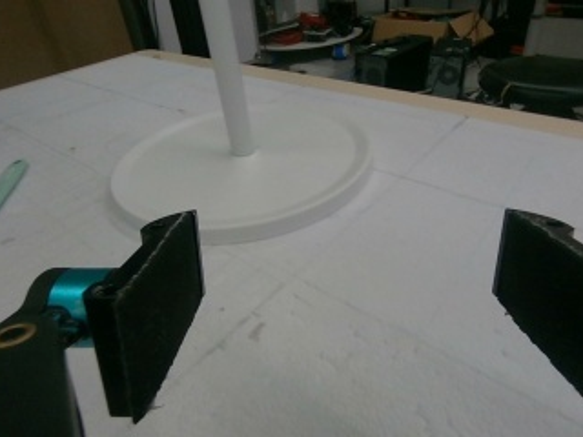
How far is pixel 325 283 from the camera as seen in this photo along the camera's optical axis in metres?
0.21

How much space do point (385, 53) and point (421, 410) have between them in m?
1.61

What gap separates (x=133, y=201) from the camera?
27.6 cm

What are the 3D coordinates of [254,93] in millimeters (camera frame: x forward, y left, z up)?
(468, 43, 147)

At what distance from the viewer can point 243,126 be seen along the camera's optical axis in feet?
1.00

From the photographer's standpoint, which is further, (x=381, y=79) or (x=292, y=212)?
(x=381, y=79)

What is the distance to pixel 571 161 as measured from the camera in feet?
0.92

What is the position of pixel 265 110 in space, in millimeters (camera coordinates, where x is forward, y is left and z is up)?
(383, 25, 104)

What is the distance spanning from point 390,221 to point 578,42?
171.7 cm

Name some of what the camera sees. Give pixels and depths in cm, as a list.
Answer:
- stand (241,177): 28.1 cm

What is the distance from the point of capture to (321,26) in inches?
110.08

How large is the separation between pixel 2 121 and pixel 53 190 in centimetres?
23.3

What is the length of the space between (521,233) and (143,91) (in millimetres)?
526

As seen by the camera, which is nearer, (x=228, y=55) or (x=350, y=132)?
(x=228, y=55)

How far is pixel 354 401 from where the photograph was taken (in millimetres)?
155

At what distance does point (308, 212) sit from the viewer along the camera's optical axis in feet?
0.82

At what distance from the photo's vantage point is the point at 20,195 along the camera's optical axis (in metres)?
0.33

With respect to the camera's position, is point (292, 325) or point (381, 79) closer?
point (292, 325)
